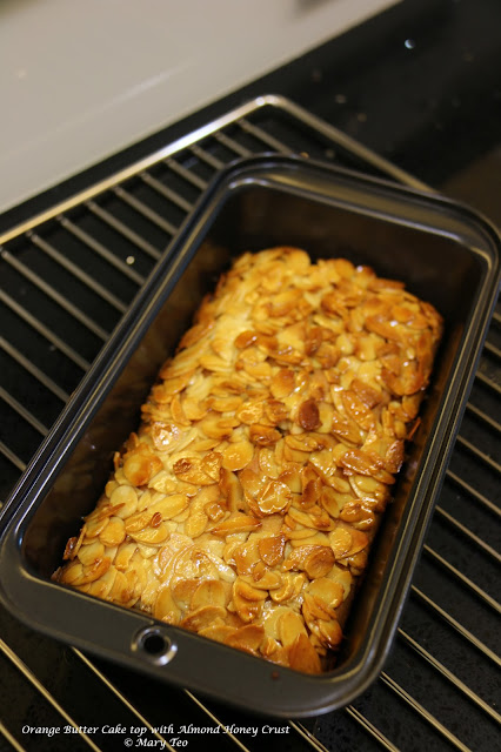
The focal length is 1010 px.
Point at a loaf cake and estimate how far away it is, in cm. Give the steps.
Pixel: (266, 460)
Endpoints: (178, 625), (365, 269)
Apparent size = √((365 − 178)² + (625 − 269)²) = 402 px
Real size ≈ 17.0 cm
Distance = focal length × real size / apparent size = 1010 × 17.0 / 402 = 42.7 cm
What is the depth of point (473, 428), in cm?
48.6
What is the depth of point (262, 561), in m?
0.40
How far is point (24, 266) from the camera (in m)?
0.53
